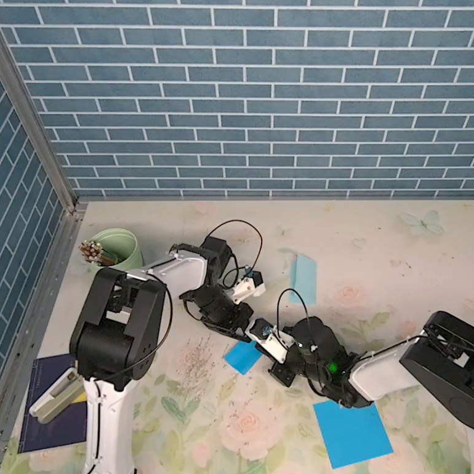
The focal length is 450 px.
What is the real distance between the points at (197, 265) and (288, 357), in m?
0.259
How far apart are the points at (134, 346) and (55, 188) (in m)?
0.812
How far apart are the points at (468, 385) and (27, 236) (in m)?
0.979
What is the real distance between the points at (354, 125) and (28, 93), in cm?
74.9
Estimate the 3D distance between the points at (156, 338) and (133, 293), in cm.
6.7
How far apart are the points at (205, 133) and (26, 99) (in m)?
0.402
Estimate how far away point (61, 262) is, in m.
1.124
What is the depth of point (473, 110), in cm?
105.9
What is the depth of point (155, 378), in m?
0.910
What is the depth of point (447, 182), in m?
1.231
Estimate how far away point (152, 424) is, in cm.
85.9
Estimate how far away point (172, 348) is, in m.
0.953
